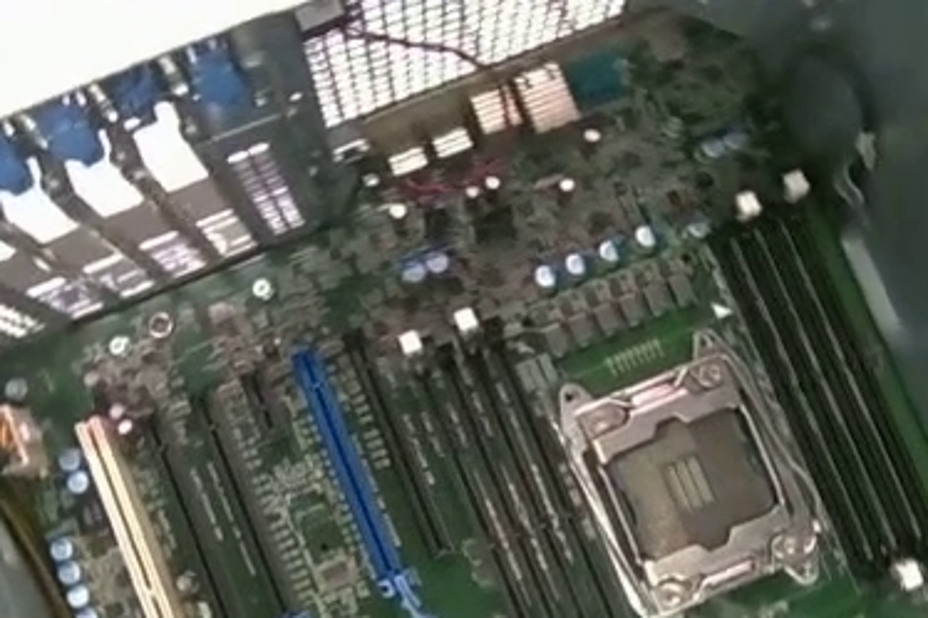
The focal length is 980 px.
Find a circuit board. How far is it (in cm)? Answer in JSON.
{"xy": [358, 485], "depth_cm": 36.0}
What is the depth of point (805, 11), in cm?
32.4
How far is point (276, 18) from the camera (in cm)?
23.5
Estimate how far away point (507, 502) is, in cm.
36.6
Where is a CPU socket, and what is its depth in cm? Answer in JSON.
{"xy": [700, 492], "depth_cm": 36.6}
